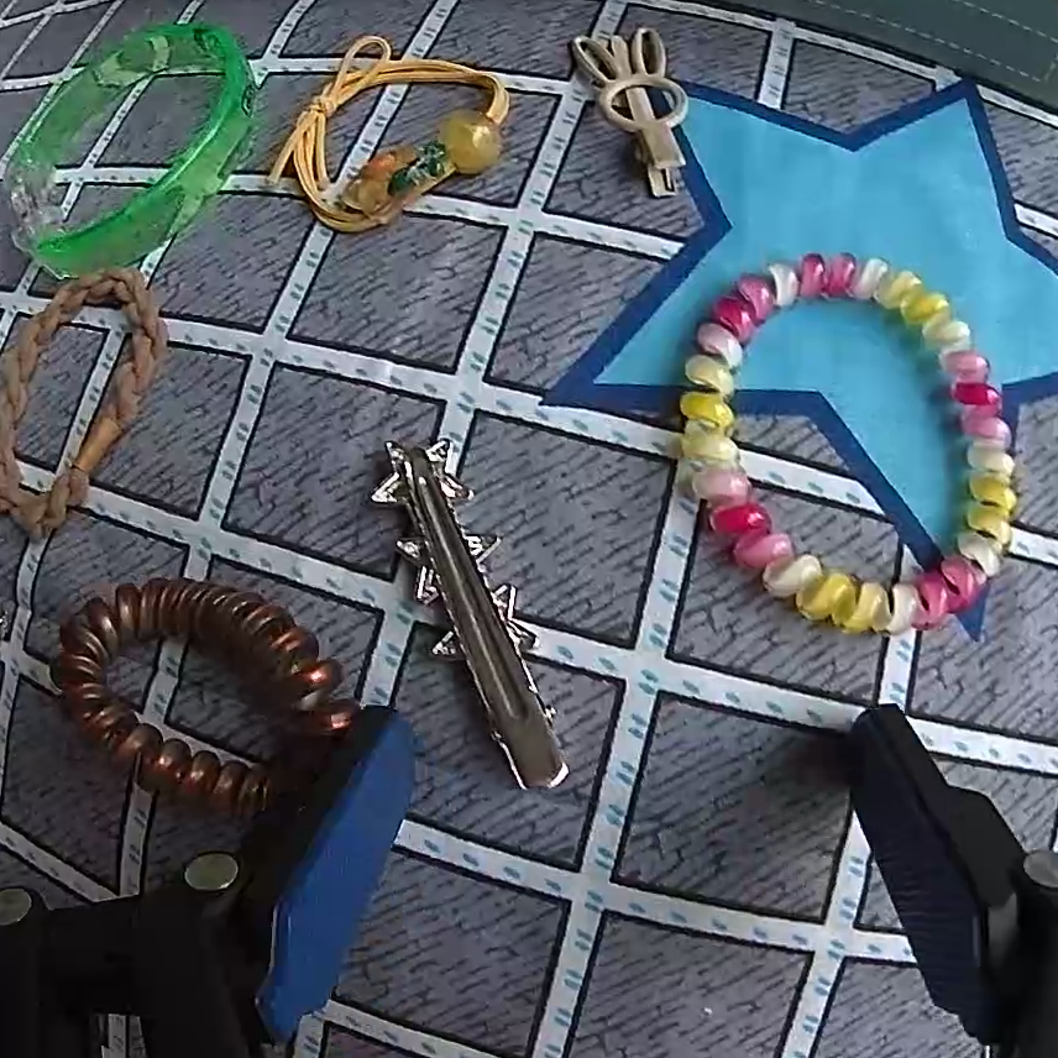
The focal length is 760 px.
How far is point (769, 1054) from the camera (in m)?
0.110
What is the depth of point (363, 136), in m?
0.149
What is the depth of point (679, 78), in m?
0.153
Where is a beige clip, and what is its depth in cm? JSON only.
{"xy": [630, 68], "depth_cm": 15.2}
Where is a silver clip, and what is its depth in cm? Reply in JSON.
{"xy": [486, 632], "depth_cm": 11.9}
